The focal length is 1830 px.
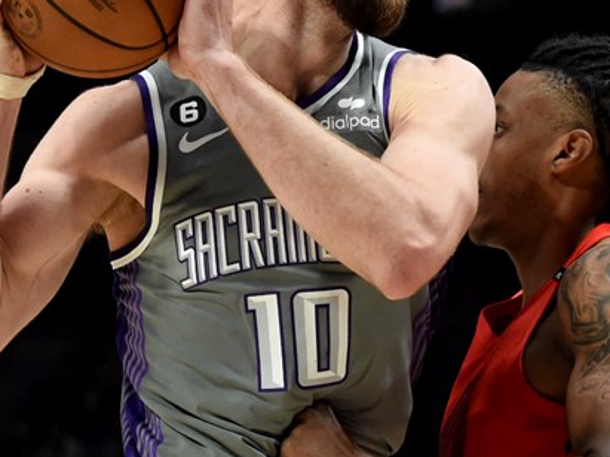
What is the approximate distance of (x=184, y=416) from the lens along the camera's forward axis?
10.2ft

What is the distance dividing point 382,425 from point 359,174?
643mm

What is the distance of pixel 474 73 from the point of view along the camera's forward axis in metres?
3.11

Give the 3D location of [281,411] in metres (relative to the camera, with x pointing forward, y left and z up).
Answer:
(3.03, 0.04, -0.30)

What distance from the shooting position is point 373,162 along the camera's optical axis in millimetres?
2730

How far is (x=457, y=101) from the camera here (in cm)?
302

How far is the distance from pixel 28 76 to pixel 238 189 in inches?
15.3

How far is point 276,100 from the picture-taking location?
107 inches

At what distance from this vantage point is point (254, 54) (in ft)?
10.3

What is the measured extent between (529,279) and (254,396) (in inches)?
32.6

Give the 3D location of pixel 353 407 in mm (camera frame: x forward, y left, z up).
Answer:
(3133, -84, -307)

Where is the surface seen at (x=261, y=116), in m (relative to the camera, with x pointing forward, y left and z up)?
(2.70, 0.06, 0.17)

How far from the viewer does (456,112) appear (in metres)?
3.00

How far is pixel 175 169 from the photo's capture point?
118 inches

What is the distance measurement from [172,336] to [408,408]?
450 mm

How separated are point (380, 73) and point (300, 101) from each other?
151 mm

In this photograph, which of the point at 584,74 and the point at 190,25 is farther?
the point at 584,74

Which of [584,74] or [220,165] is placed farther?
[584,74]

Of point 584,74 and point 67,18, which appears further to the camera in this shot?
point 584,74

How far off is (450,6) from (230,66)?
22.0 meters

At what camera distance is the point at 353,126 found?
3058 mm
